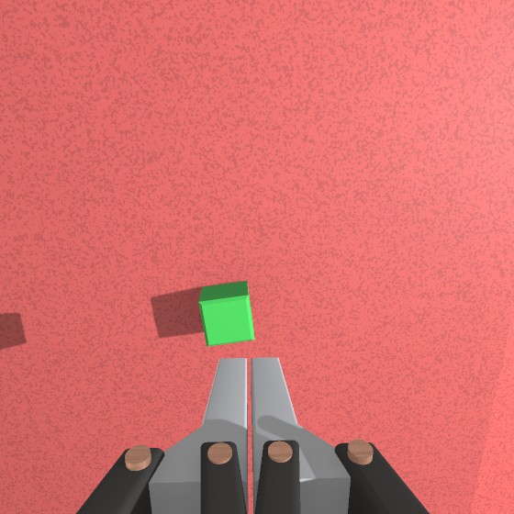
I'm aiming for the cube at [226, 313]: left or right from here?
left
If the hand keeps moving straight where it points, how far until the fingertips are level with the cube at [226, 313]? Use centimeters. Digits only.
7.2
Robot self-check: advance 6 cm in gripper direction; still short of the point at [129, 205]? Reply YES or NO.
YES
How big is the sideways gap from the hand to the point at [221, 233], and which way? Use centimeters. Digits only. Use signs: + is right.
-1.4
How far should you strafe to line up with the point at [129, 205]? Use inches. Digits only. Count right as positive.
-2.4
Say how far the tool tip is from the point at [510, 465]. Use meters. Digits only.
0.244
